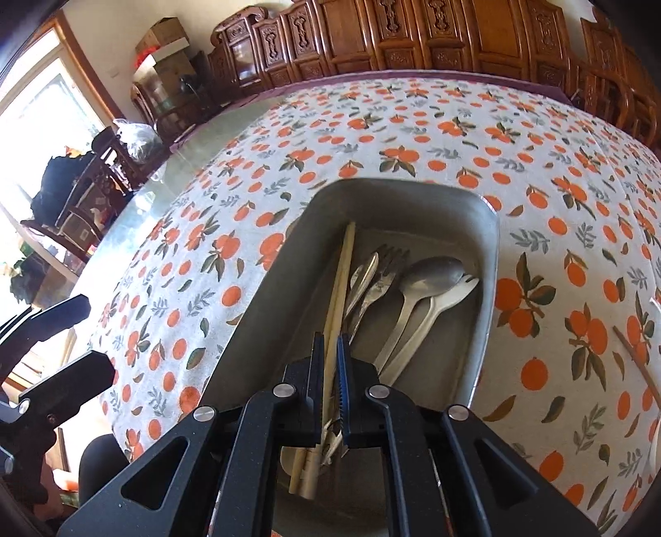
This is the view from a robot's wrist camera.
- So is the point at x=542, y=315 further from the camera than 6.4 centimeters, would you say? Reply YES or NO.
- YES
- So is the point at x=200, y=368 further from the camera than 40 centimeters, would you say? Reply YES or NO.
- NO
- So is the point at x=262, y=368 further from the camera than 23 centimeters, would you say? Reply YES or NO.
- NO
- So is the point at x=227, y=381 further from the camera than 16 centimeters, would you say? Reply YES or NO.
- NO
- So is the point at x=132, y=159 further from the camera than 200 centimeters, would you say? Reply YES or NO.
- NO
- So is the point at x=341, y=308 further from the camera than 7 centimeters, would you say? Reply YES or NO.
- YES
